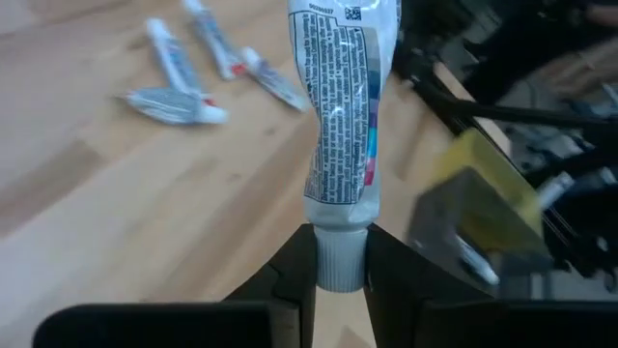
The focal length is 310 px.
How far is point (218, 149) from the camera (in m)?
0.318
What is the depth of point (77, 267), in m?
0.220
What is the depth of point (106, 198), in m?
0.247
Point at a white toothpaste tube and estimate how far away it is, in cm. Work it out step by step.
Position in the image: (177, 66)
Edges: (147, 21), (214, 122)
Size in the image = √((214 - 147)² + (122 - 21)²) = 121 px
True size ≈ 12.4 cm
Distance = focal length · true size / size in the image = 310 · 12.4 / 121 = 31.8 cm
